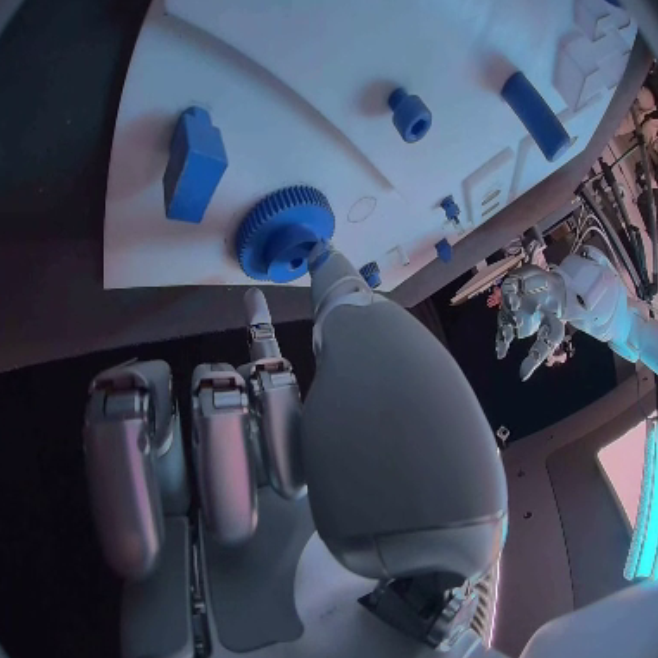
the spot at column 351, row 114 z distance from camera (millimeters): 73
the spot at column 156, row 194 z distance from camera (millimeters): 73
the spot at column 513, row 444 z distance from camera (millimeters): 2134
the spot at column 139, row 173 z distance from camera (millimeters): 61
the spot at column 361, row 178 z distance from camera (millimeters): 127
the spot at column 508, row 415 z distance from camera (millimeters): 2238
